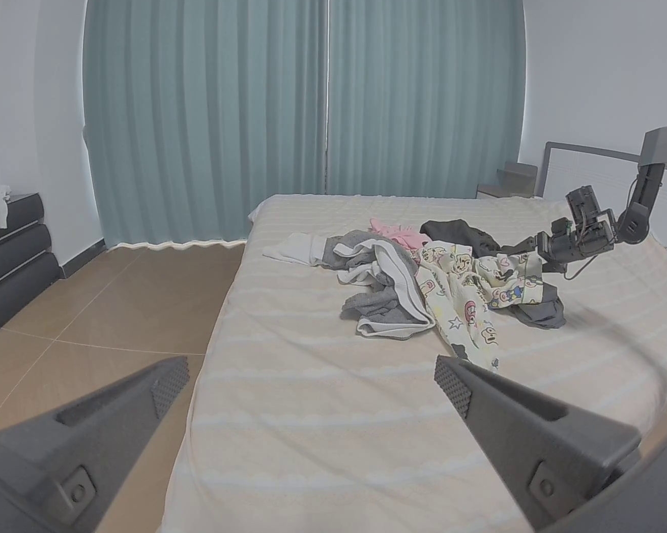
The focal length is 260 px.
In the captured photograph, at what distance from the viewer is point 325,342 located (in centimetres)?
43.3

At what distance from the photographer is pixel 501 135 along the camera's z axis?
5.898ft

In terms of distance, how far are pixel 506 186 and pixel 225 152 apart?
2214 millimetres

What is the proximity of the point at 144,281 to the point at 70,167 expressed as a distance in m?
0.93

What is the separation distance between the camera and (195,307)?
1.15 m

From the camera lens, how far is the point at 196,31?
3.581 ft

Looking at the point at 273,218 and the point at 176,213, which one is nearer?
the point at 273,218

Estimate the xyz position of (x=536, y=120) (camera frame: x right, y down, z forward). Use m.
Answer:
(1.630, -1.075, 1.585)

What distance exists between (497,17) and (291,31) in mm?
1640

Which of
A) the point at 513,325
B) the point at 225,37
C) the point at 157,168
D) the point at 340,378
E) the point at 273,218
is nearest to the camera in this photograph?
the point at 340,378

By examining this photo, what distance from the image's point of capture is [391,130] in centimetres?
163.4

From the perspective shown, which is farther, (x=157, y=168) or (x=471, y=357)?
(x=157, y=168)

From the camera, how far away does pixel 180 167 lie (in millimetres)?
1512

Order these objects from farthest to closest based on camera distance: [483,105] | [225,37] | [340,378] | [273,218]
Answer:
[483,105]
[225,37]
[273,218]
[340,378]

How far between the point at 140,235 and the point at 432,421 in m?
2.11

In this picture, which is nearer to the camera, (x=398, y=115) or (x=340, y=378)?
(x=340, y=378)

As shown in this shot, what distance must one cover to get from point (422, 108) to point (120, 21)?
7.092 ft

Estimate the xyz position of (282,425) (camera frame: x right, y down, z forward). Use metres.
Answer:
(-0.058, 0.194, 0.294)

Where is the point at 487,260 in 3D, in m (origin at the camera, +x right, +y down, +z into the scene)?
(0.339, -0.005, 0.540)

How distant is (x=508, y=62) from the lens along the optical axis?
1500 mm

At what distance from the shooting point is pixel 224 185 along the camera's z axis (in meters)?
1.62

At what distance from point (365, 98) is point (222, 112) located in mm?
936

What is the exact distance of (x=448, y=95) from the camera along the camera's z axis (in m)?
1.57
